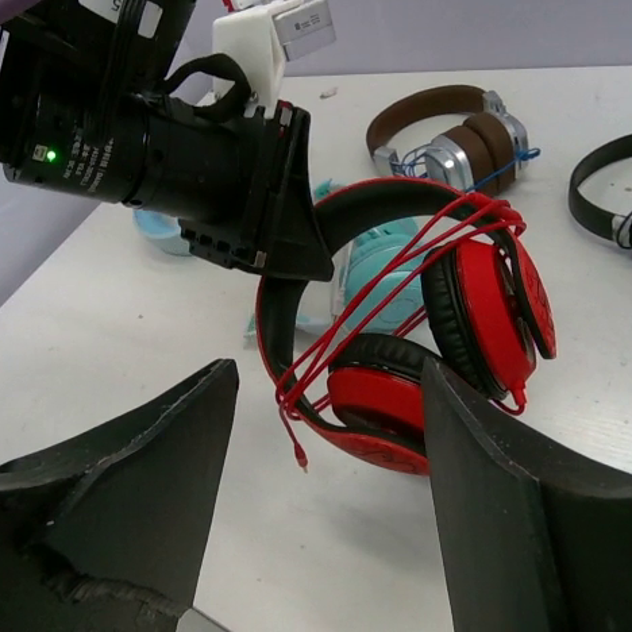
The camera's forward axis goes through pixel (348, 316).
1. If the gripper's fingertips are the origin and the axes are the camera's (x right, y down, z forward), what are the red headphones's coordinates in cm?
(7.0, -2.6, 9.8)
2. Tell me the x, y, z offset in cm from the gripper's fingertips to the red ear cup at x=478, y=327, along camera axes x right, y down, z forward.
(6.6, -1.1, 9.5)
